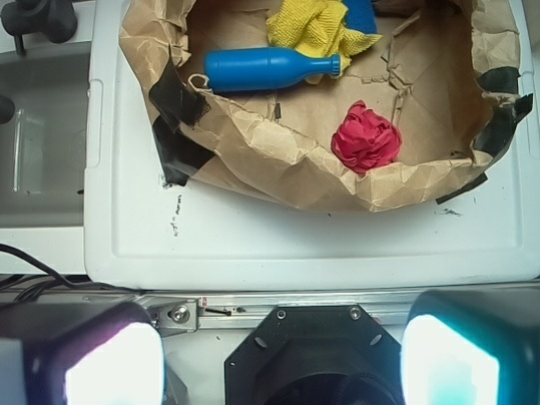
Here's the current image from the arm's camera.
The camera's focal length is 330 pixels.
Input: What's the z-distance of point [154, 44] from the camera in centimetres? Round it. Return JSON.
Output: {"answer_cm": 20}
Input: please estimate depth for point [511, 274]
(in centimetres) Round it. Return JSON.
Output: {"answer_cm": 28}
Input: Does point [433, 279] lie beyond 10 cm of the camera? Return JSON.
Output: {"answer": true}
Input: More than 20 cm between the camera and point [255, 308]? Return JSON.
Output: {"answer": true}
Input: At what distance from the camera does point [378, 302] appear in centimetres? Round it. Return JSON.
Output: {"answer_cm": 29}
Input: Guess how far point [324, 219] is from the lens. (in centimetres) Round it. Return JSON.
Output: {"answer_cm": 29}
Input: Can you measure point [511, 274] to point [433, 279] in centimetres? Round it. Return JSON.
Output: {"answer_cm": 7}
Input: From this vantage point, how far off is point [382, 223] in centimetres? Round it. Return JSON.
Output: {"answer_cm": 29}
